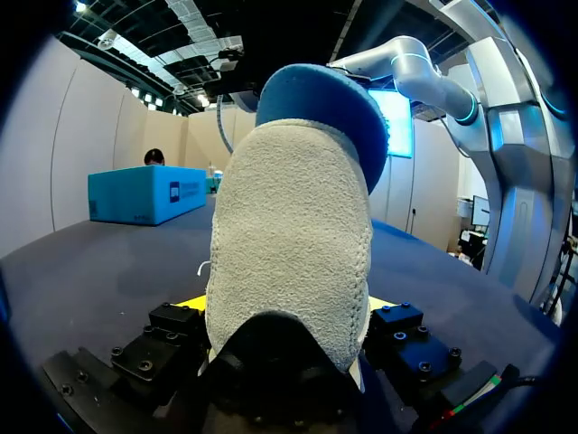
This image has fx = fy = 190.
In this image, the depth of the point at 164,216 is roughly 40.9 centimeters.
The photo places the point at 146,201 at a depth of 35.4 centimeters.
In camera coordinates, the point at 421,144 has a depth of 191.3 centimeters.
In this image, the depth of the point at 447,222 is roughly 202.5 centimeters.
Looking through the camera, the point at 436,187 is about 197.5 centimeters away.
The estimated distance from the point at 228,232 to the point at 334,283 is 4.3 centimeters.
